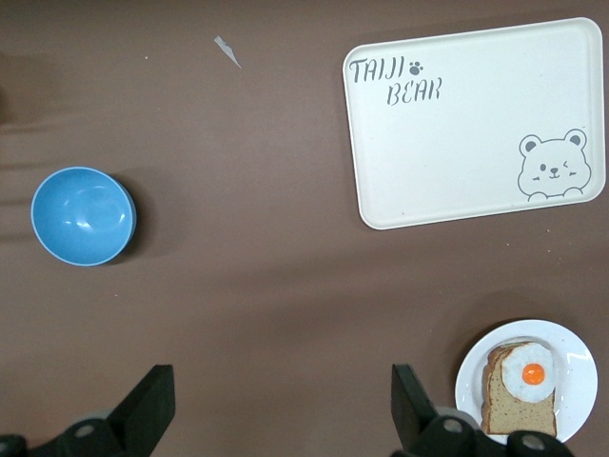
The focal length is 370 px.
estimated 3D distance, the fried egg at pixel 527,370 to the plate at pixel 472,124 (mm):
385
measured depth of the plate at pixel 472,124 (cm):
54.8
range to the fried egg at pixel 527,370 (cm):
56.1
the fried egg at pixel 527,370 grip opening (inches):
3.2
